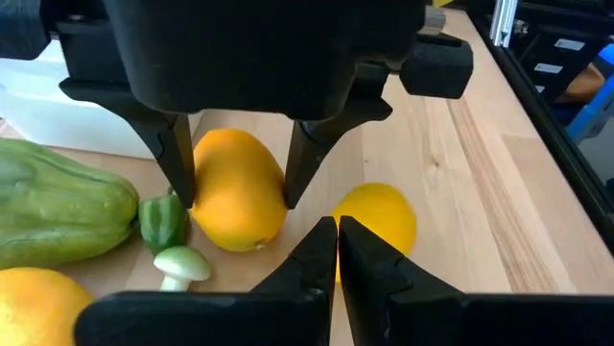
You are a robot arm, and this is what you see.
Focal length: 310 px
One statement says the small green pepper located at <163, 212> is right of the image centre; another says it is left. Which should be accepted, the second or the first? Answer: the second
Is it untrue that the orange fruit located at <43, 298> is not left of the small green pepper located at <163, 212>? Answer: yes
